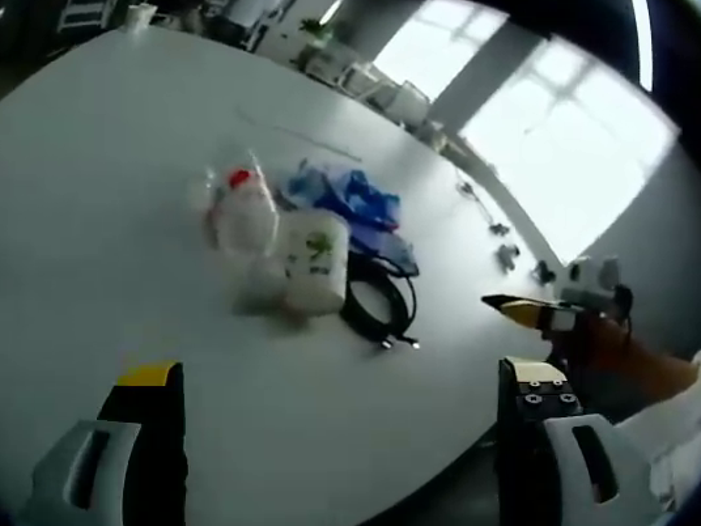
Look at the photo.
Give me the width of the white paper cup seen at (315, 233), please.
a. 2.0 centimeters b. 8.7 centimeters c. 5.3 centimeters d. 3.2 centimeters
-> c
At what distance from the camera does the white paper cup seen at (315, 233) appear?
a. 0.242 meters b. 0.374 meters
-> a
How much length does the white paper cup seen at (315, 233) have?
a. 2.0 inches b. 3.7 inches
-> b
